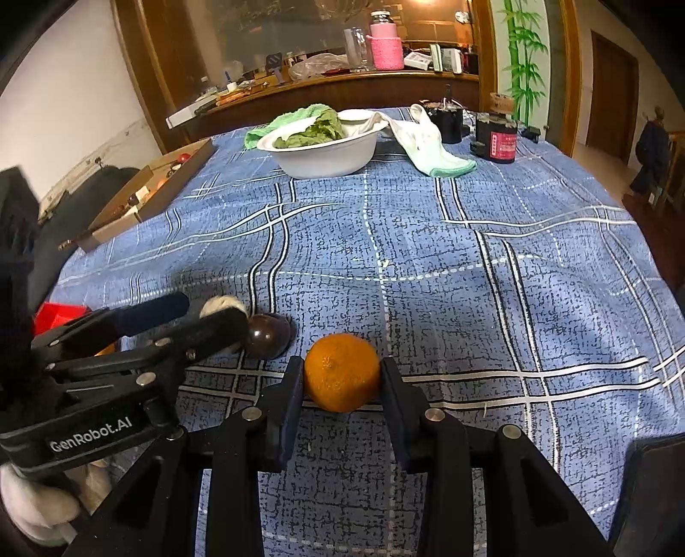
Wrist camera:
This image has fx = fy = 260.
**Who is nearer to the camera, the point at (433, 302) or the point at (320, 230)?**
It looks like the point at (433, 302) is nearer.

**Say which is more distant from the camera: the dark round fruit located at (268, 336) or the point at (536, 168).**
It would be the point at (536, 168).

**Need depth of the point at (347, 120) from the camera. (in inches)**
That's 10.6 inches.

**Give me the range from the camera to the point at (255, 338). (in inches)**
Estimated at 5.2 inches.

